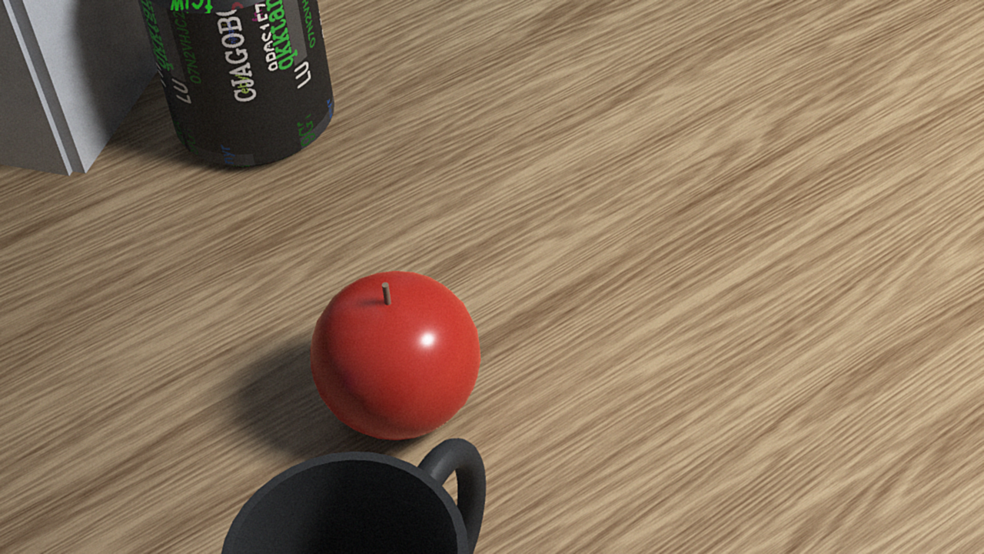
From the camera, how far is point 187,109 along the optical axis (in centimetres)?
62.8

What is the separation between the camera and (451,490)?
1.704ft

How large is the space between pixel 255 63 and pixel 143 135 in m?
0.102

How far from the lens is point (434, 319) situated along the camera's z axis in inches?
19.81

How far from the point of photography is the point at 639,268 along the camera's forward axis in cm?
59.6

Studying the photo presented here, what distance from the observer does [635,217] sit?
618 mm

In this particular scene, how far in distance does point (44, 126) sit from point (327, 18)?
0.575 ft

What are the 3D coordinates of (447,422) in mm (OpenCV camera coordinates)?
(-18, 58, 526)

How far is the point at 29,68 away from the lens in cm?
60.6

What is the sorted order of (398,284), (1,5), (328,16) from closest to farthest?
(398,284)
(1,5)
(328,16)

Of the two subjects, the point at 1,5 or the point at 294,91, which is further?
the point at 294,91

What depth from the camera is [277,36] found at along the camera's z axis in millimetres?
600

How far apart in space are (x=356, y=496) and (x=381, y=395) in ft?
0.284

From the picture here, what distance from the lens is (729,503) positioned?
0.510 meters

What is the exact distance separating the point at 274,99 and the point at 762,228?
0.236 meters

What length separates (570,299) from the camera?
585 millimetres

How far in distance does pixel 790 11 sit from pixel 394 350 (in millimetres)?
347

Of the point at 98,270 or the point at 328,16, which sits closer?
the point at 98,270

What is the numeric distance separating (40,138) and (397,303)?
0.240m

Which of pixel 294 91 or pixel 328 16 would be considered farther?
pixel 328 16

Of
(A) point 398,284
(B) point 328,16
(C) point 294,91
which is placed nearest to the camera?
(A) point 398,284

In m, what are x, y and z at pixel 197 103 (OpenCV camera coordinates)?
(-0.138, -0.081, 0.620)

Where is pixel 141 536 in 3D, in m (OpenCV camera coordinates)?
(-0.135, 0.100, 0.511)
